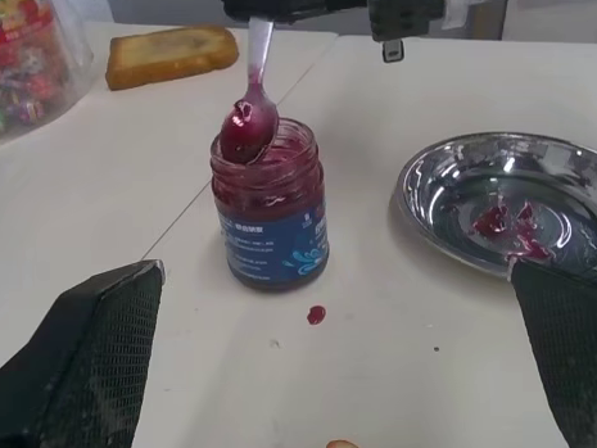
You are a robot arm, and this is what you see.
spatial distance the jam at [270, 170] to the spoon at [257, 85] - 4.4 cm.
less depth (the surface at [530, 229] vs the surface at [248, 213]) - The surface at [248, 213].
distance from camera to the spoon at [257, 85] - 24.9 cm.
how much farther the jam at [270, 170] is than the surface at [560, 345] - 15.4 cm.
the surface at [204, 392] range from camera - 23.5 cm.
depth to the surface at [80, 134] - 46.9 cm.
farther from lens, the surface at [140, 284] or the surface at [55, 276] - The surface at [55, 276].
